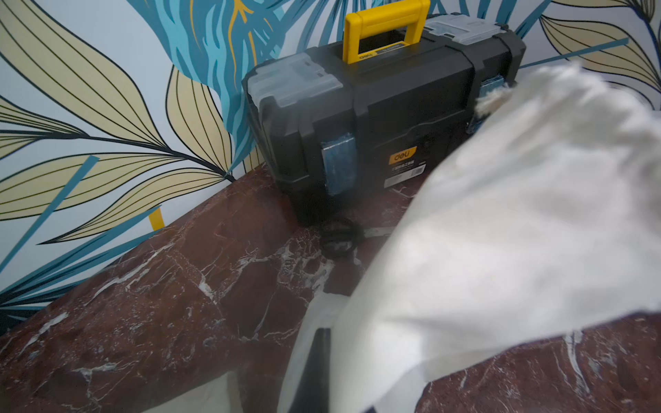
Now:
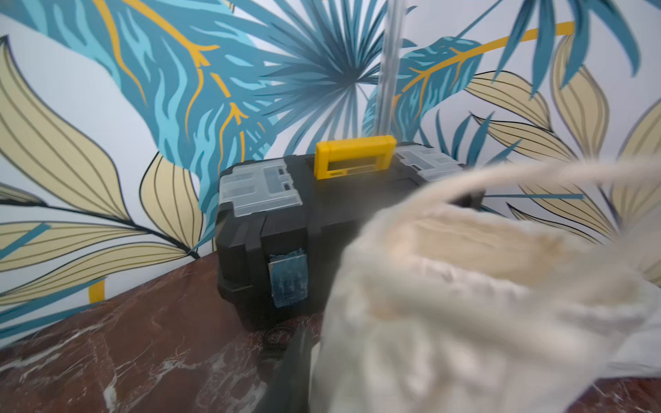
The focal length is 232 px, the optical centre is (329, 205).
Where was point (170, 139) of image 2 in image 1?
[181, 48]
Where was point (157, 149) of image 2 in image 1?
[171, 61]
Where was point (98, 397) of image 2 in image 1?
[196, 290]
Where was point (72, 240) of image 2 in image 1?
[121, 170]
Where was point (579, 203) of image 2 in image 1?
[623, 50]
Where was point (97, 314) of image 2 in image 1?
[164, 237]
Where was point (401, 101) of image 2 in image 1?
out of view
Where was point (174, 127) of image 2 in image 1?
[181, 32]
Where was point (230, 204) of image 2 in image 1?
[272, 98]
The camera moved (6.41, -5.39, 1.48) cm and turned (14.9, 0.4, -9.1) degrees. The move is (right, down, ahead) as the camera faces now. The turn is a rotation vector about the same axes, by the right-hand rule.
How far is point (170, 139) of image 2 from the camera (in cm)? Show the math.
In image 1: (181, 48)
Lens distortion: small, but non-square pixels can throw off triangulation
Depth by eye ≈ 36.6 cm
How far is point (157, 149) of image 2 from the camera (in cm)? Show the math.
In image 1: (171, 61)
Lens distortion: small, but non-square pixels can throw off triangulation
Depth by eye ≈ 36.0 cm
